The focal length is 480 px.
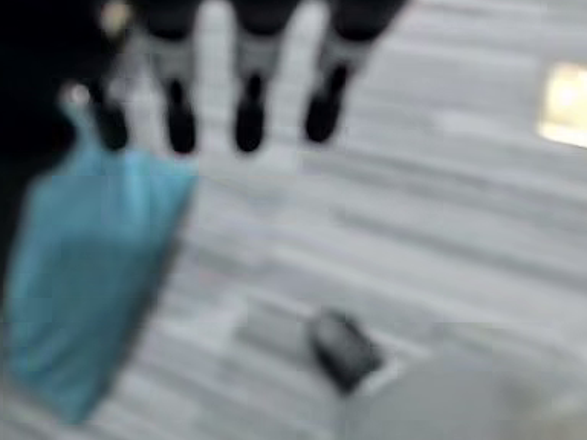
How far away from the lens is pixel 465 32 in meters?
0.724

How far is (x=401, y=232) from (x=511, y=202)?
13.5 centimetres

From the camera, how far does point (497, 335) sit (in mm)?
585

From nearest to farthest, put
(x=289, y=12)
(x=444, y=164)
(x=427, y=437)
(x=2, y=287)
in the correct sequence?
(x=289, y=12) < (x=2, y=287) < (x=427, y=437) < (x=444, y=164)

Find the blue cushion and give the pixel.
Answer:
[87,277]

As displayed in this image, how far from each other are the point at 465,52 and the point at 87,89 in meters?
0.680

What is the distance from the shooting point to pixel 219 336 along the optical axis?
60.0cm

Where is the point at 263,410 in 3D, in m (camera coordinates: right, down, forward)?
(-0.036, 0.224, 0.568)

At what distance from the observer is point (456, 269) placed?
0.614 m

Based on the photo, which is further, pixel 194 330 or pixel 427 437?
pixel 194 330

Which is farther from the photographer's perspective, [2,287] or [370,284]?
[370,284]

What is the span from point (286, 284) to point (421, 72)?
0.354 meters

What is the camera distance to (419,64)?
71.3cm

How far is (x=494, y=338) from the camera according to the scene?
22.98 inches

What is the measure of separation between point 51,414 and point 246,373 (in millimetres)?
250

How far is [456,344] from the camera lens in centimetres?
58.4

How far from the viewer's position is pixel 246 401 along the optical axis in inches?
22.48

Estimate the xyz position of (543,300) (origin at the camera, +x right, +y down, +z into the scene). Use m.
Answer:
(0.279, 0.091, 0.595)
